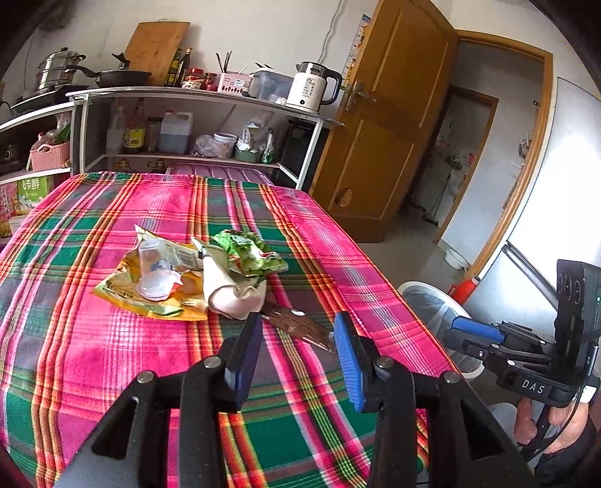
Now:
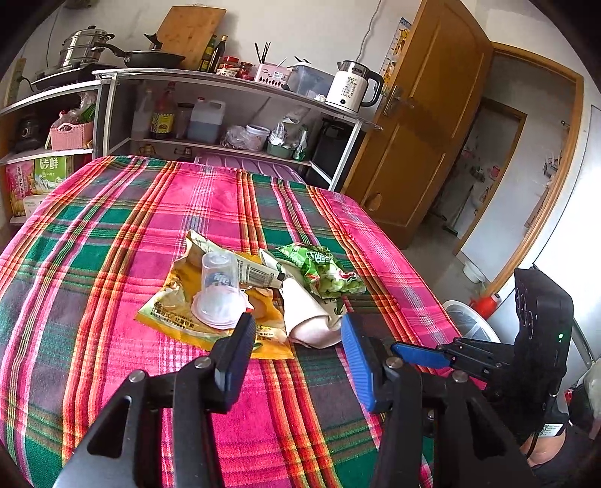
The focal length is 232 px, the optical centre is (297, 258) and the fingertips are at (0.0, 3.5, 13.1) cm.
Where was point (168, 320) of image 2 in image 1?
[114, 292]
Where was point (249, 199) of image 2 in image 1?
[201, 201]
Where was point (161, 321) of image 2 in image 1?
[109, 294]
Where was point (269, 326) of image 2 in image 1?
[194, 298]
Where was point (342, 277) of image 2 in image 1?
[262, 256]
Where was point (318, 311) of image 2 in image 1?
[226, 282]
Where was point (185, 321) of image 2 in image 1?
[127, 293]
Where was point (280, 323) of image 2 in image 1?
[203, 295]
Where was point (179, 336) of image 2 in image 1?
[121, 304]
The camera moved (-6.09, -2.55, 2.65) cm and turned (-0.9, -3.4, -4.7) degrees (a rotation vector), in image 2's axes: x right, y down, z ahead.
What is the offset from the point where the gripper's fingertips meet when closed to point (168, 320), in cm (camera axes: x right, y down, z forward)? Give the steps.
Same point in image 1: (114, 292)
Lens distortion: large, but it mostly cancels out here
With the camera's turn undone = (114, 292) rotated by (0.9, 3.4, 4.7) degrees = (134, 273)
Disparity in y = 273 - 320 = -47 px
Pixels from centre = 273 - 258 = 15 px
Depth = (focal length × move down - pixels from centre × move ahead) / disparity = (232 × (-2.55) - 15 × 2.65) / (-47) = (-591.6 - 39.75) / (-47) = -631.35 / (-47) = 13.4 cm
Right of the camera ≈ -8.6 cm
Down from the camera ≈ 4.1 cm
From the fingertips = (right, down, depth) - fingertips = (-8.6, 4.1, 13.4) - (0.0, 3.5, 13.1) = (-8.6, 0.6, 0.3) cm
Would the fingertips close on that exact spot? no
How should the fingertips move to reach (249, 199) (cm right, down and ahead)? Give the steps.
Same point in image 1: (201, 201)
Lens distortion: too large to triangulate
Estimated depth ≈ 34.7 cm
Right of the camera ≈ -7.3 cm
Down from the camera ≈ -9.1 cm
From the fingertips = (right, down, depth) - fingertips = (-7.3, -9.1, 34.7) - (0.0, 3.5, 13.1) = (-7.3, -12.6, 21.6) cm
Would the fingertips close on that exact spot? no
